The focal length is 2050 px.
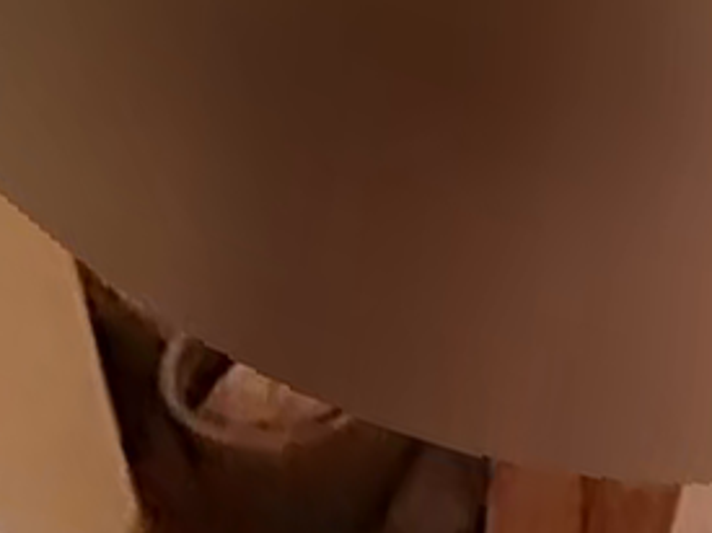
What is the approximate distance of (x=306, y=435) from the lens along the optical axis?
1.704 m

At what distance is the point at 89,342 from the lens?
5.700ft

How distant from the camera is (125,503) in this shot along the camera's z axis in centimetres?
172.7

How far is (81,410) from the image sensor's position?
169.9 cm

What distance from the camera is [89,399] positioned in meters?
1.708

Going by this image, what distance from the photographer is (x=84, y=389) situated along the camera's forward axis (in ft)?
5.590

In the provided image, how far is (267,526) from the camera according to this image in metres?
1.719

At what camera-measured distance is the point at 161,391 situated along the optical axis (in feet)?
5.837
